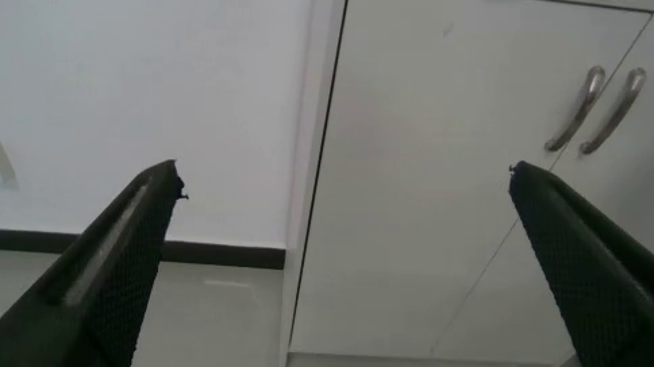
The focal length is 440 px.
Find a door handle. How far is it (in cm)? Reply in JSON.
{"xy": [635, 80], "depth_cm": 43.1}
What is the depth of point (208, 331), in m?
1.000
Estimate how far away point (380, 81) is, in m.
0.428
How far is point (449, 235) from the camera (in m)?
0.595
